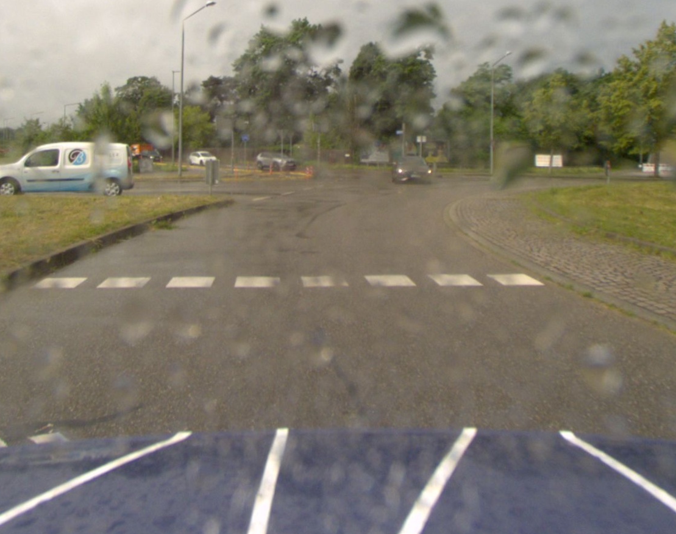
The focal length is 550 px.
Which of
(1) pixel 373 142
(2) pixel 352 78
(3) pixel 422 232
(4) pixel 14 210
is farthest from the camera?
(2) pixel 352 78

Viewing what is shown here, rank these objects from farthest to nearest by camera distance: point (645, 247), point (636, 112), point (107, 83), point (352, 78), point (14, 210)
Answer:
point (352, 78) > point (636, 112) > point (107, 83) > point (14, 210) > point (645, 247)

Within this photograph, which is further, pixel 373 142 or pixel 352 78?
pixel 352 78

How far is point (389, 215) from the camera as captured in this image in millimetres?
13914

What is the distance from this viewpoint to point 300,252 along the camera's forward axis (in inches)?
352

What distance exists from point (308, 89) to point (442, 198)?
193ft

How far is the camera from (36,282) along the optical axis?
6581mm

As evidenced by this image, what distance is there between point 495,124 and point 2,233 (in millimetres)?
63567

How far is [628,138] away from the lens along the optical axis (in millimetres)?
48861

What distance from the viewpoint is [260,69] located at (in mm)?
69151

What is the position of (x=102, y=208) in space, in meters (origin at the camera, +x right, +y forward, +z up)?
(-5.76, 12.97, 1.39)

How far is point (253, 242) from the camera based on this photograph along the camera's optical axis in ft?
32.9

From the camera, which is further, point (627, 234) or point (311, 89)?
point (311, 89)

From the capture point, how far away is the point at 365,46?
62.0 metres

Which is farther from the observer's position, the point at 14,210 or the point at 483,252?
the point at 14,210

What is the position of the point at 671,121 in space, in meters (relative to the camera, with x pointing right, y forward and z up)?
(28.20, 48.95, 12.65)

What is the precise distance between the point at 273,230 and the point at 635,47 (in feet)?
167

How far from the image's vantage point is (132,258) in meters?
8.46

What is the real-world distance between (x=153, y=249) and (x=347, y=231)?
3857 millimetres

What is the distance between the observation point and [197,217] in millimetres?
13367

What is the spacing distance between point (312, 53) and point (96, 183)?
60340mm

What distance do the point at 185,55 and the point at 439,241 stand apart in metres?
26.5

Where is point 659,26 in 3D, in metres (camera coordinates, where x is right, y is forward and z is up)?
(27.65, 47.84, 20.81)
